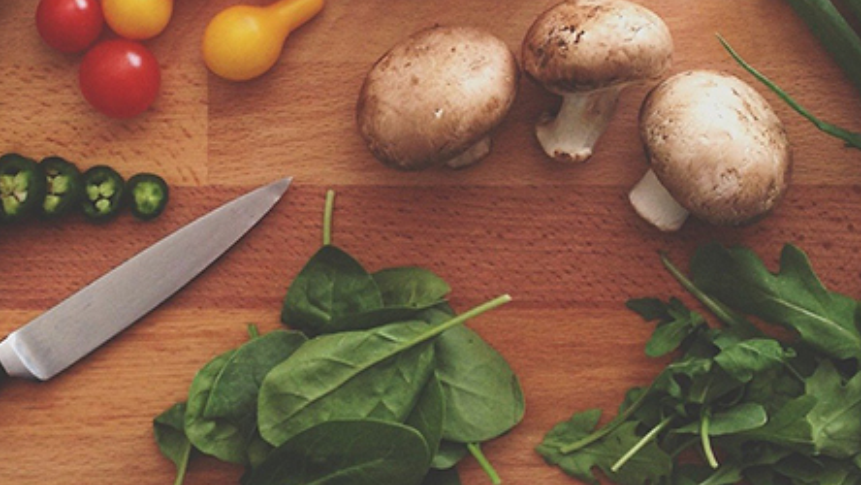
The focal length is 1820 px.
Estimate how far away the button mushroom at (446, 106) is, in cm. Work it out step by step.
Edge pixels: (357, 97), (515, 97)
Real size ≈ 4.7 cm
Apparent size = 515 - 357 = 158 px
Depth = focal length × real size / apparent size = 1820 × 4.7 / 158 = 54.1 cm
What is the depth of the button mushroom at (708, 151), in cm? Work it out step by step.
Edge pixels: (643, 150), (790, 150)
Real size ≈ 4.3 cm
Apparent size = 790 - 643 = 147 px
Depth = focal length × real size / apparent size = 1820 × 4.3 / 147 = 53.2 cm
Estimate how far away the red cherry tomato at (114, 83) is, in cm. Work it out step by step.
Edge pixels: (78, 78), (160, 78)
Real size ≈ 2.5 cm
Apparent size = 160 - 78 = 82 px
Depth = focal length × real size / apparent size = 1820 × 2.5 / 82 = 55.5 cm
